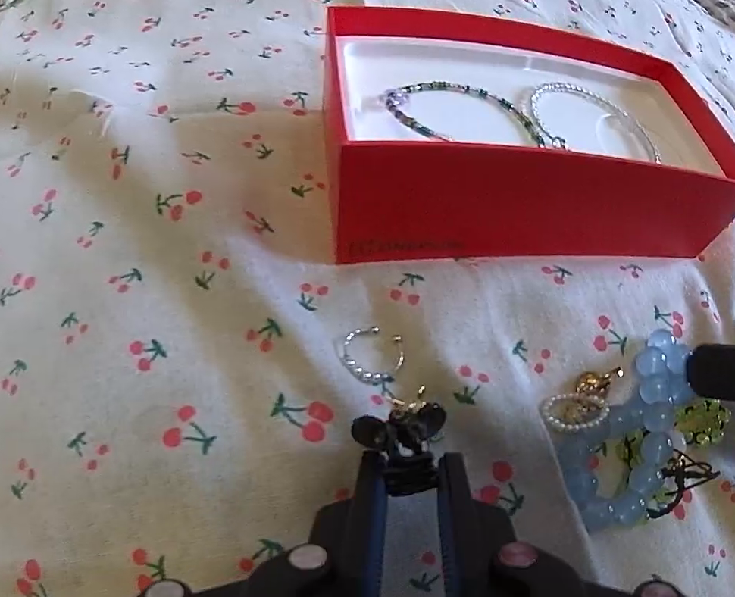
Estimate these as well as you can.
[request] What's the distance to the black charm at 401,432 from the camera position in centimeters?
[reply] 11.4 cm.
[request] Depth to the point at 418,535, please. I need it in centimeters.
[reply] 11.7 cm.
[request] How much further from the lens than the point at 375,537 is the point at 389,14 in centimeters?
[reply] 8.6 cm.
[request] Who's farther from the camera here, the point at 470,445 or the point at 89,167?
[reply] The point at 89,167.
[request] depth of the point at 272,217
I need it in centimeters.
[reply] 17.1 cm.
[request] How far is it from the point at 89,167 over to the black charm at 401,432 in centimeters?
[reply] 16.8 cm.
